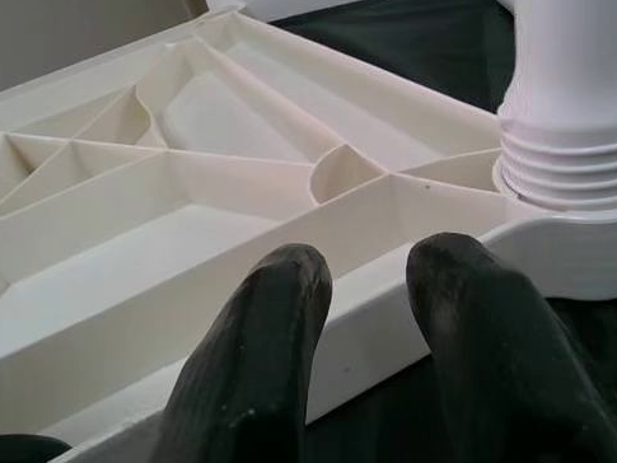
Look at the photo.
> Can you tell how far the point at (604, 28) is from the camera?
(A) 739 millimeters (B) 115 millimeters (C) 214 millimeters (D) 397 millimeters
B
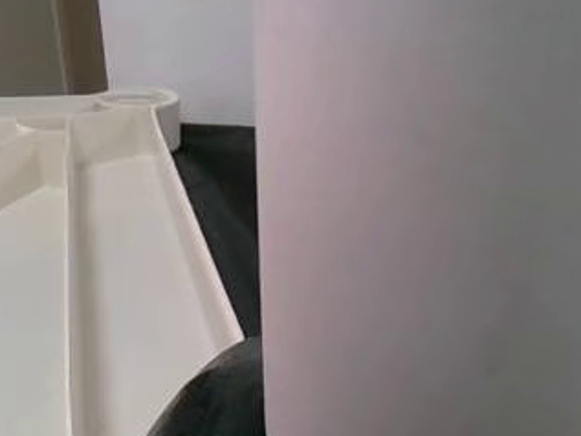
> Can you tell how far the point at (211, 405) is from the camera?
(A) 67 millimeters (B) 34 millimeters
A
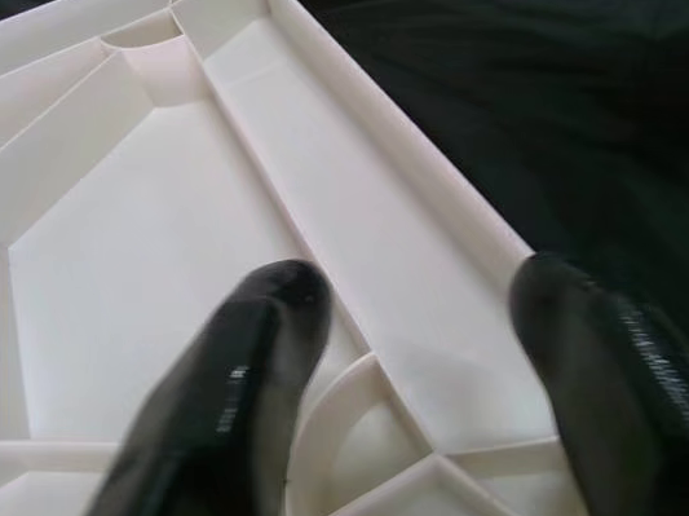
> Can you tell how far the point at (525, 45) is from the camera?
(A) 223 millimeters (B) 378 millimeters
A
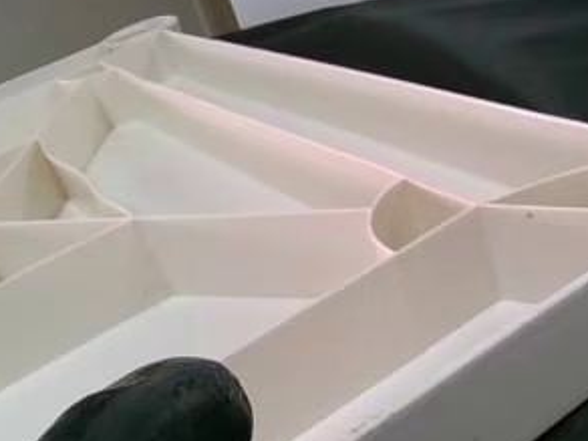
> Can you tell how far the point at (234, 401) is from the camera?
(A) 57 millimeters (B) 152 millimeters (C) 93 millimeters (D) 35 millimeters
C
